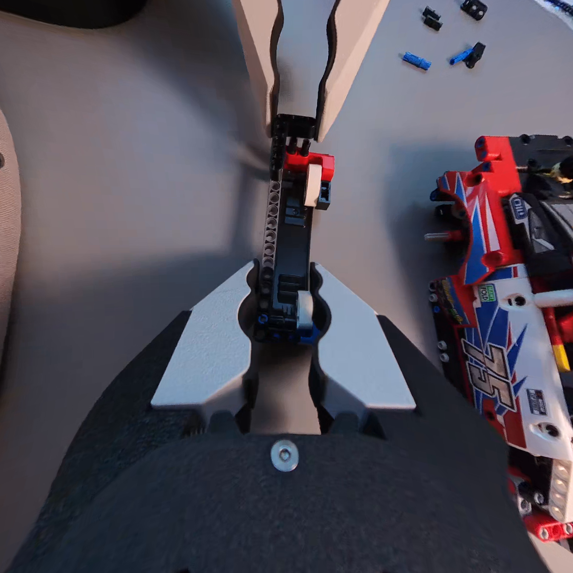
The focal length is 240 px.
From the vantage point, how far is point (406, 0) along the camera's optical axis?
0.724 feet

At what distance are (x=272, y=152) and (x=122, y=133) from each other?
0.107 metres

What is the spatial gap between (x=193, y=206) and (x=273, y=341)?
104 mm

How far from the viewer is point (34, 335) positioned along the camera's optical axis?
0.439ft

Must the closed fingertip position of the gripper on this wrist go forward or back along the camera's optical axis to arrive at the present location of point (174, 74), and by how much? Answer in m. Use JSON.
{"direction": "forward", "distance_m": 0.022}

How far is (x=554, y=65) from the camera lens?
0.232m

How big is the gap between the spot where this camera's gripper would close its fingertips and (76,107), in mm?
175

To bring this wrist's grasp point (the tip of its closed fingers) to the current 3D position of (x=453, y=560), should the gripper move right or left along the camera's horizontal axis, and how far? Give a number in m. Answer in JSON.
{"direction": "right", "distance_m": 0.026}

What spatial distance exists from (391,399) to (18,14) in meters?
0.319

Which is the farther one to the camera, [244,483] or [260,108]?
[260,108]

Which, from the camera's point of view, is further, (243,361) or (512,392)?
(512,392)

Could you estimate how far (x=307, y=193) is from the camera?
0.148 metres

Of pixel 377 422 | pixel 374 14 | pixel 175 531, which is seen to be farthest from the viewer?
pixel 374 14

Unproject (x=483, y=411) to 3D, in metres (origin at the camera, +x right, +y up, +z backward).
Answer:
(0.118, -0.075, -0.144)

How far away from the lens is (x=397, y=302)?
16.8cm

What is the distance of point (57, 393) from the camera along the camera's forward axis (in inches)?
5.13

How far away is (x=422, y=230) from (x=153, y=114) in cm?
21.0

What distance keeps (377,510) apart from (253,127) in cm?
20.9

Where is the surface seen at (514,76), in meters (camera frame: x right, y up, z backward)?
(0.211, 0.194, -0.222)

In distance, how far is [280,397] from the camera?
0.479 feet

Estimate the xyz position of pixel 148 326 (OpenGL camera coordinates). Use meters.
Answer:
(-0.082, -0.024, -0.143)

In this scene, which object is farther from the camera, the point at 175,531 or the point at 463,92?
the point at 463,92

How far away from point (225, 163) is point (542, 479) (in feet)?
0.887

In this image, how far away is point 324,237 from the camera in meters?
0.169

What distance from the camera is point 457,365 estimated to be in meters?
0.157

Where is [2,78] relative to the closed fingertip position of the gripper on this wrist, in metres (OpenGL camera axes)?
(-0.185, 0.121, -0.004)

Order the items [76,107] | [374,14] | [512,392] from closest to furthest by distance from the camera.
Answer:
[374,14]
[512,392]
[76,107]
